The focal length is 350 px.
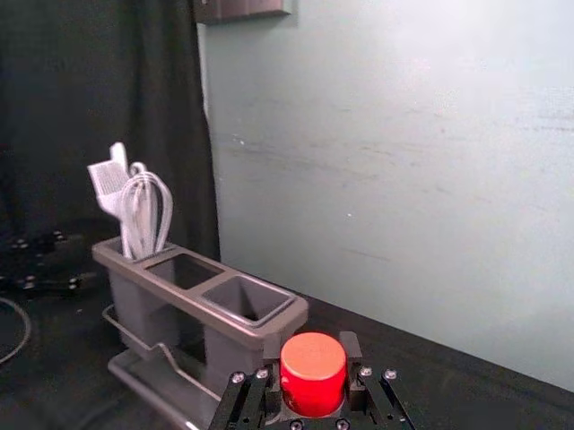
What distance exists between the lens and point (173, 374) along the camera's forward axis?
1.315ft

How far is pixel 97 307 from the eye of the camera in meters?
0.532

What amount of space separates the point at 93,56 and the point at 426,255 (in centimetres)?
86.0

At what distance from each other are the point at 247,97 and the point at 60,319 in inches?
24.98

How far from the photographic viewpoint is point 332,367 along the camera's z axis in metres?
0.131

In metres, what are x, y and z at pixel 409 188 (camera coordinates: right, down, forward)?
(0.257, -0.057, 0.736)

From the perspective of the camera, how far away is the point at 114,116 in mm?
856

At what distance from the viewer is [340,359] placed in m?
0.134

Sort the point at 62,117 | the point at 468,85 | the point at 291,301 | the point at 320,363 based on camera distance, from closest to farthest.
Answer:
1. the point at 320,363
2. the point at 291,301
3. the point at 468,85
4. the point at 62,117

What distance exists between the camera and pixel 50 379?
1.323ft

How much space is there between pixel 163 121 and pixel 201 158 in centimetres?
13.5

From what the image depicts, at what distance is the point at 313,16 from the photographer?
0.738 metres

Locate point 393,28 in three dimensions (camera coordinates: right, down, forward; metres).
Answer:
(0.202, -0.355, 0.662)

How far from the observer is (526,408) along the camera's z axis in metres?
0.378

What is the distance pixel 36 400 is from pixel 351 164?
66.5 cm

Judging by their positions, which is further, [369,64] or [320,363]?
[369,64]

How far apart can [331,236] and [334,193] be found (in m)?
0.110

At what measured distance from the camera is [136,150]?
91.7cm

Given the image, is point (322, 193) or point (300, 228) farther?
point (300, 228)

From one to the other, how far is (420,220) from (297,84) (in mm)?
408

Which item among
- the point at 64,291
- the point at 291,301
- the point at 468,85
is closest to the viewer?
the point at 291,301

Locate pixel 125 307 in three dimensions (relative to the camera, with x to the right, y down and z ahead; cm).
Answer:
(-17.0, 9.7, 36.9)

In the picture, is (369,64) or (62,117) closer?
(369,64)
